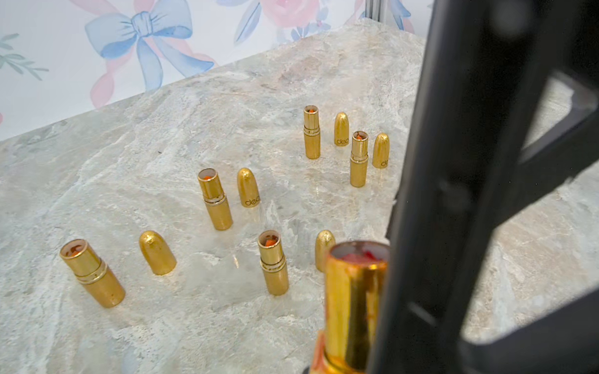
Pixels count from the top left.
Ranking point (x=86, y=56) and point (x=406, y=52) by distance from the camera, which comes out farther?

Point (x=406, y=52)

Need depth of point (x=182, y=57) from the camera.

Approx. 23.0 in

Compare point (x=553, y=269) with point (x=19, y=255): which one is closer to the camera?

Point (x=553, y=269)

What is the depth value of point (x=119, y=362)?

Approx. 10.3 in

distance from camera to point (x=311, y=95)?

Approx. 20.4 in

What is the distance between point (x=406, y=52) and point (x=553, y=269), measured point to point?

Approx. 18.8 in

